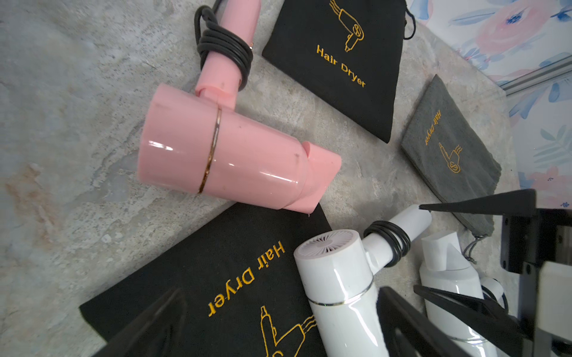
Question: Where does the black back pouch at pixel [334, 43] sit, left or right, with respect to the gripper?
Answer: Right.

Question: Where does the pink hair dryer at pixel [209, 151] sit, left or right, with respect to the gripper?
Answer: Left.

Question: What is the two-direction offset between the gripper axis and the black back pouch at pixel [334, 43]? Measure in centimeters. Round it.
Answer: Right by 8 cm / up by 12 cm.

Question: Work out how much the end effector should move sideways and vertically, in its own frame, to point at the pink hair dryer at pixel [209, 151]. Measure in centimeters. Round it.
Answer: Left by 5 cm / up by 5 cm.

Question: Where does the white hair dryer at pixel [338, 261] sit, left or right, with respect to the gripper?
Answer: Right.

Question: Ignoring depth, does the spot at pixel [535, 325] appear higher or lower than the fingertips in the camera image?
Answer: Lower.

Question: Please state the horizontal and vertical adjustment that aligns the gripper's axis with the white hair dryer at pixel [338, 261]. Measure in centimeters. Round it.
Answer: Right by 5 cm / down by 5 cm.

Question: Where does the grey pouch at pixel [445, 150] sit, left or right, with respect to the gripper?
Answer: Right.

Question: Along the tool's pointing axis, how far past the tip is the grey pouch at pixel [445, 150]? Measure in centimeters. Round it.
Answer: 31 cm.

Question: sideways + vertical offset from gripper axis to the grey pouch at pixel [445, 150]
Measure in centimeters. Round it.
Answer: Right by 32 cm / down by 4 cm.

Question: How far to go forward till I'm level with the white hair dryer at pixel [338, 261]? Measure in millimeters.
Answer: 67 mm.

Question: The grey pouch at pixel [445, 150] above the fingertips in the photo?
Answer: Yes.

